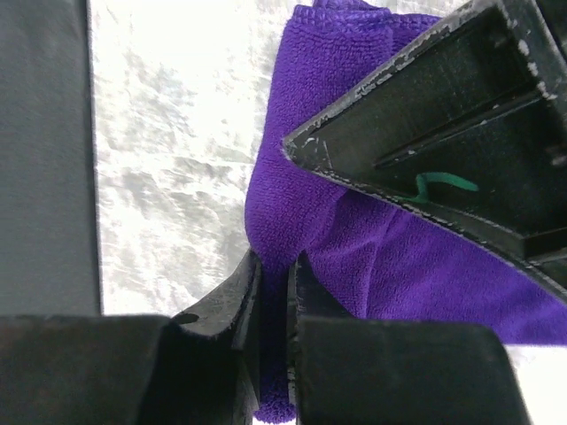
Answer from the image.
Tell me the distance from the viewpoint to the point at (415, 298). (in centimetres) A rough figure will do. 17 centimetres
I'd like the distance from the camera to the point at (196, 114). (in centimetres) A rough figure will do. 15 centimetres
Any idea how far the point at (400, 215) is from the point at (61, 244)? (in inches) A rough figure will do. 6 inches
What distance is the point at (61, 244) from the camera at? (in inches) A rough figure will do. 6 inches
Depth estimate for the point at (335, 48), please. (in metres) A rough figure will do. 0.11 metres
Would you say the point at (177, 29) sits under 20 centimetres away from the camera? yes
